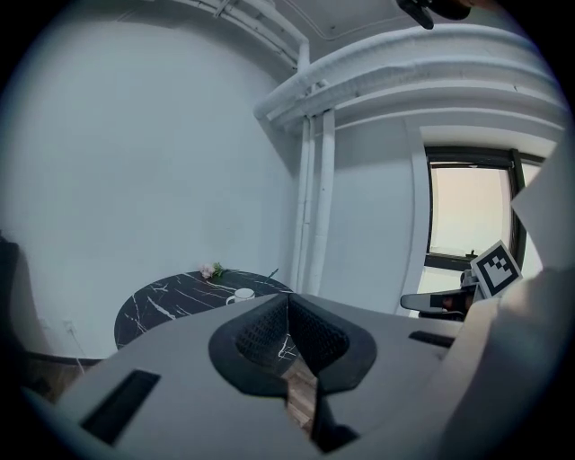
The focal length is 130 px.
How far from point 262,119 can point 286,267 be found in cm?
150.3

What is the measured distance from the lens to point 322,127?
98.5 cm

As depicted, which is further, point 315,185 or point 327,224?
point 315,185

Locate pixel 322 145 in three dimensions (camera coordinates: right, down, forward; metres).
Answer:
(0.282, -0.689, 0.997)

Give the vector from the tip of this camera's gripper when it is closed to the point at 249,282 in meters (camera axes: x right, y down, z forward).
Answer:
(-0.243, 0.277, 0.671)

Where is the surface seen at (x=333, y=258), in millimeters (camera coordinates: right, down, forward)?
(388, 251, 1100)

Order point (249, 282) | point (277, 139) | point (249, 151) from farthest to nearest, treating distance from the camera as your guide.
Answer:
point (277, 139) > point (249, 151) > point (249, 282)

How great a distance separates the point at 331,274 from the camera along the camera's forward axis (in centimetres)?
110.3

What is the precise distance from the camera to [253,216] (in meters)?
1.131

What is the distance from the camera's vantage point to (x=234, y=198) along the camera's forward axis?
3.256 ft

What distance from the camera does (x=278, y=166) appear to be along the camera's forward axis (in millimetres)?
1283

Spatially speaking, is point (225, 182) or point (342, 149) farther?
point (342, 149)

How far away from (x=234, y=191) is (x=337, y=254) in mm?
969

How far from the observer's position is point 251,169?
1.070 m

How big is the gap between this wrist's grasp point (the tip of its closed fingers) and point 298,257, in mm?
964

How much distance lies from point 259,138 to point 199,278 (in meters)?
1.217

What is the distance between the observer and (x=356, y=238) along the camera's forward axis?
98.4 cm

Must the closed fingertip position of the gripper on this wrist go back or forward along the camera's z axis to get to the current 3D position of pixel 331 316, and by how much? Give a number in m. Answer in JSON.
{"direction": "back", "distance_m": 0.044}

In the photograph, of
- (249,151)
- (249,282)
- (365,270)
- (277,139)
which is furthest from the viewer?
(277,139)

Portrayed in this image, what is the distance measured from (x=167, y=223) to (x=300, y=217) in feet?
3.010

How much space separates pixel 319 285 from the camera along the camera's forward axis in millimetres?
949

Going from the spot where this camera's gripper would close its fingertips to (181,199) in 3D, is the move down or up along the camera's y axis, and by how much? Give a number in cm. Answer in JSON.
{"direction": "up", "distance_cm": 24.1}

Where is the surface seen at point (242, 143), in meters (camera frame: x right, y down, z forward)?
(-0.375, -0.704, 0.980)

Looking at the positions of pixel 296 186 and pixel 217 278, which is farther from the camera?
pixel 296 186

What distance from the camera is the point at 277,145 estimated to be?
4.074ft

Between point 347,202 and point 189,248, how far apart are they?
1.216m

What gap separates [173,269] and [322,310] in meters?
1.008
